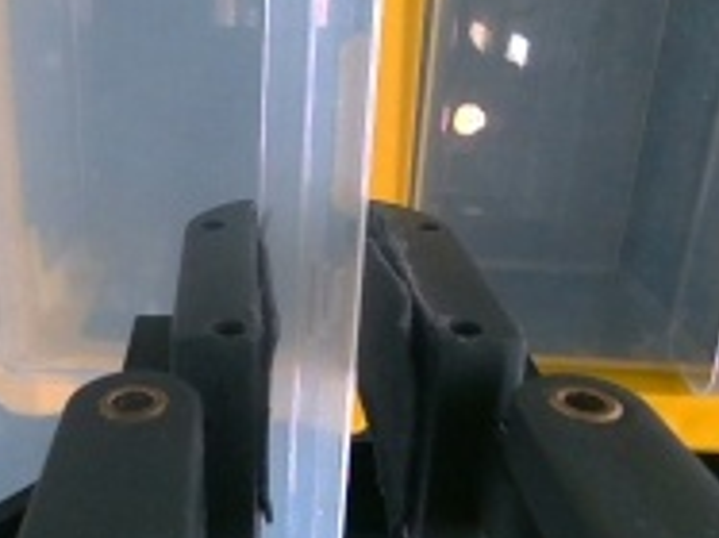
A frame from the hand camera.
How distant is the spot at (651,359) from the spot at (144,94) in m? No need to be exact. 0.14 m
How distant is the spot at (397,13) from the spot at (444,463) in m? No need to be exact. 0.12 m
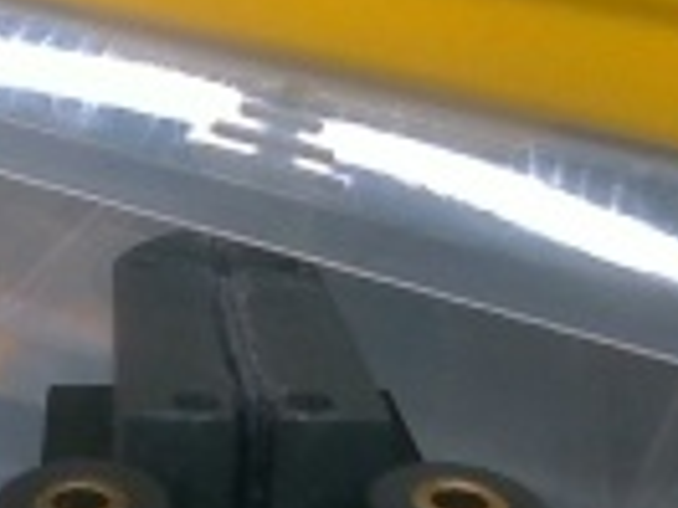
How distant is the spot at (33,212) from the spot at (413,279) in m? No need to be exact. 0.04 m
How distant is the spot at (444,490) from the spot at (577,192) in m? No need to be exact. 0.03 m
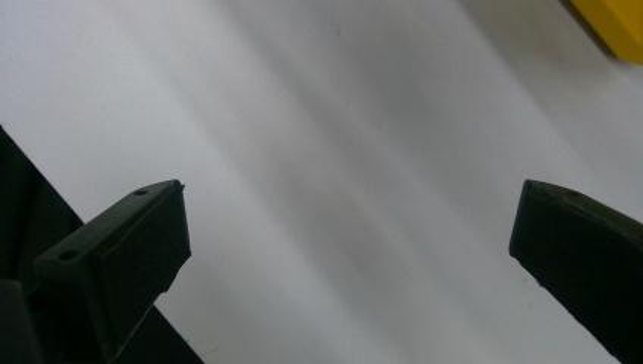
How distant is the spot at (288,282) from the spot at (599,149) in m? No need to be exact. 0.19 m
How distant is the spot at (602,228) from the spot at (40,23) in m? No need to be exact. 0.26 m
